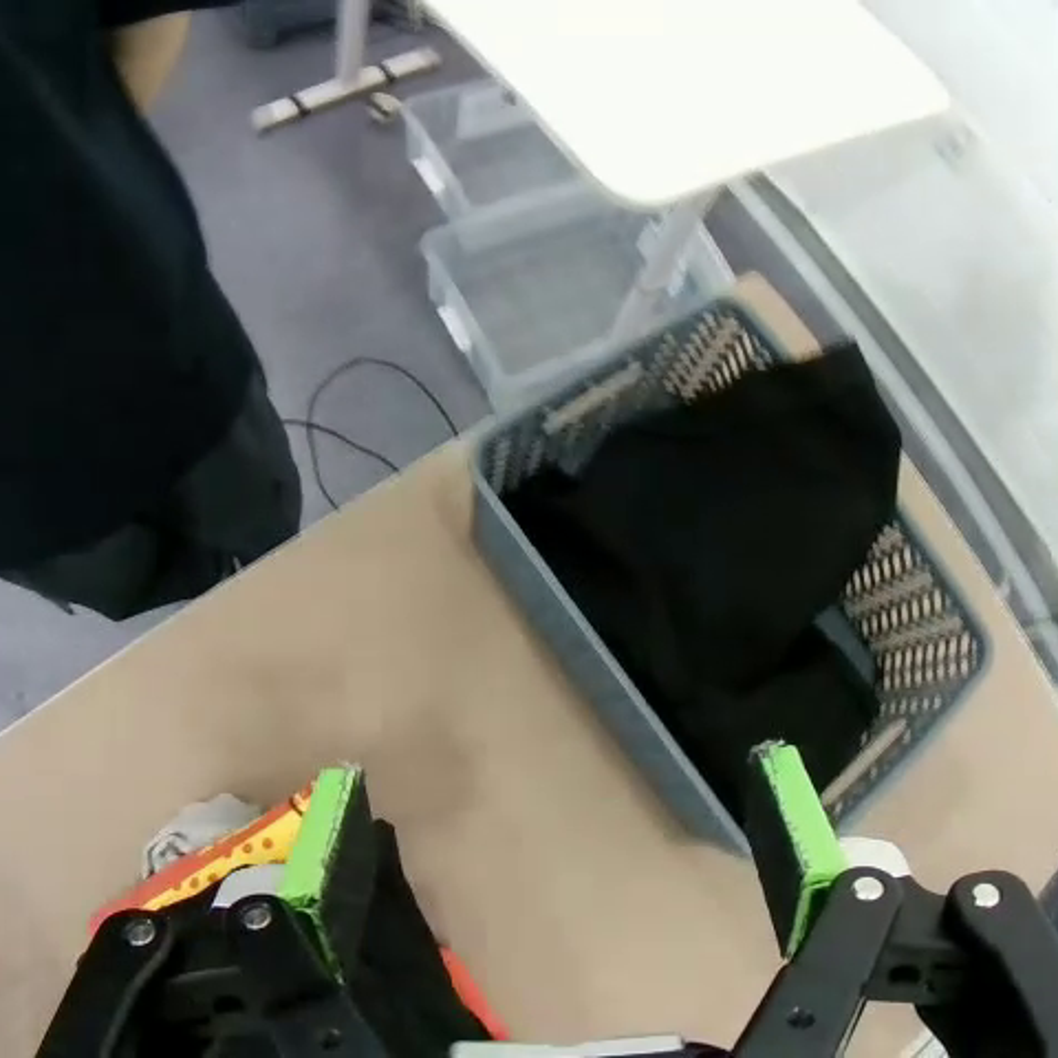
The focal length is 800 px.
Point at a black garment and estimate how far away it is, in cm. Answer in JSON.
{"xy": [717, 523], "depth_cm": 47.5}
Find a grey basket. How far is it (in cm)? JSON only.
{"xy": [902, 607], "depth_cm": 52.6}
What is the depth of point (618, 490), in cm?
48.7
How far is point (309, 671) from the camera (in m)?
0.500
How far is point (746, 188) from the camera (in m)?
1.857
